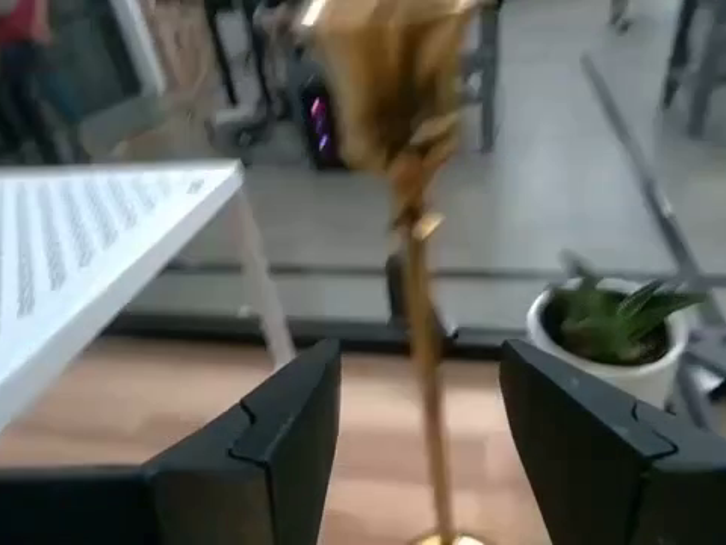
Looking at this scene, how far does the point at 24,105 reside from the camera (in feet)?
9.029

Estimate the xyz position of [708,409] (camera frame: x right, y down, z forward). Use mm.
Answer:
(199, 79, 273)

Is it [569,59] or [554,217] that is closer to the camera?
[554,217]

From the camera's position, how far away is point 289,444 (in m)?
0.065

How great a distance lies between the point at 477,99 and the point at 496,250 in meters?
1.358

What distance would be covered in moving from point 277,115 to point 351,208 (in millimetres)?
1537

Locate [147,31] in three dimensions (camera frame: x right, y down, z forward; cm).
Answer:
(-219.0, -245.6, 506.9)

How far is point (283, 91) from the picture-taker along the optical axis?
363.7 cm

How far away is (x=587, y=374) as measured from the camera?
0.084m

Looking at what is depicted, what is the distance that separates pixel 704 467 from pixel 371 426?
277 millimetres

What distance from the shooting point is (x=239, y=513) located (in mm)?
49

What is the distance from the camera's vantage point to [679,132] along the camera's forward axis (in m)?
2.851

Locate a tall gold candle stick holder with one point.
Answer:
(416,273)

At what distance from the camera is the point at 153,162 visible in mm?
3512

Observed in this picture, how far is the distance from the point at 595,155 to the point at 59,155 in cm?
318.4

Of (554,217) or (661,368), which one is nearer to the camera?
(661,368)

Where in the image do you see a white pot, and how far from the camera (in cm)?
(613, 327), 24.1 cm

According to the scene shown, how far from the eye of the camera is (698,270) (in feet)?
5.753

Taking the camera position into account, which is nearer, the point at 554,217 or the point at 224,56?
the point at 554,217
